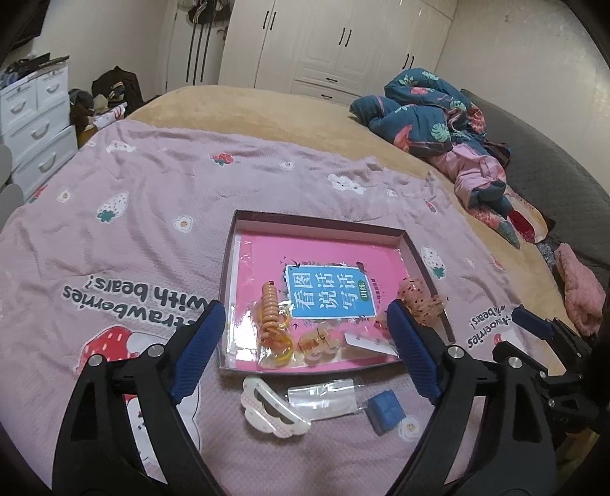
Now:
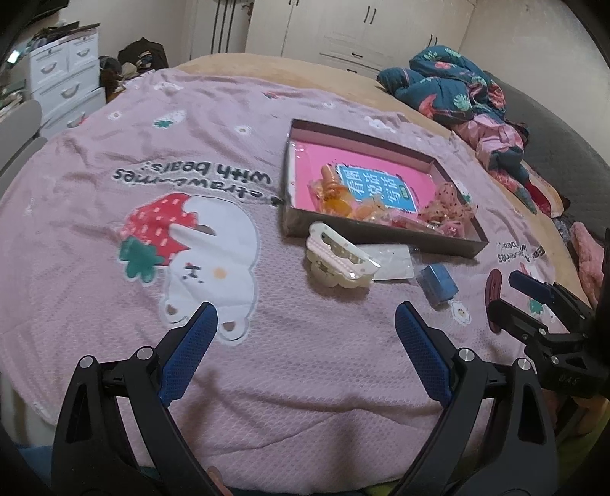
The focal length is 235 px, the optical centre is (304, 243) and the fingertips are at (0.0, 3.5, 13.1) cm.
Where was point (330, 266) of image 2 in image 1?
[261, 427]
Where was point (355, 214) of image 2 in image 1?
[297, 347]
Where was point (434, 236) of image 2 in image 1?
[385, 364]
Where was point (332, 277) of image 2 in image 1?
[265, 431]
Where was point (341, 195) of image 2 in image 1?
[278, 334]
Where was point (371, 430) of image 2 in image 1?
out of view
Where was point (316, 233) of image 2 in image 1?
[248, 389]
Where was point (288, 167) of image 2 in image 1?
[228, 283]
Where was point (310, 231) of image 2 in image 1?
[243, 386]
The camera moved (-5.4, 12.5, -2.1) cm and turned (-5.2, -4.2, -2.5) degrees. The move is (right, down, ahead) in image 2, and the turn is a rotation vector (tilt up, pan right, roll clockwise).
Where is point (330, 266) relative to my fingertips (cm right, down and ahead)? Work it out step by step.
Match in image 1: (261, 427)
Lens distortion: too large to triangulate
Estimated depth ≈ 19.7 cm
Right of the camera = (x − centre x) × depth / focal length = (330 − 304) × 19.7 / 235 = 2.2 cm
Down from the camera = (y − centre y) × depth / focal length = (266 − 243) × 19.7 / 235 = 1.9 cm
Offset = (right, down, depth) − fingertips = (2.2, 1.9, 19.7) − (0.0, 3.5, 13.1) = (2.2, -1.6, 6.6) cm
Is that point where the fingertips would close? no
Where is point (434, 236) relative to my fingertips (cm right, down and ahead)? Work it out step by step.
Match in image 1: (385, 364)
Lens distortion: too large to triangulate
Estimated depth ≈ 24.8 cm
Right of the camera ≈ 15.4 cm
Down from the camera ≈ -0.8 cm
Offset = (right, down, depth) − fingertips = (15.4, -0.8, 24.8) − (0.0, 3.5, 13.1) = (15.4, -4.3, 11.7) cm
Is that point where the fingertips would close? no
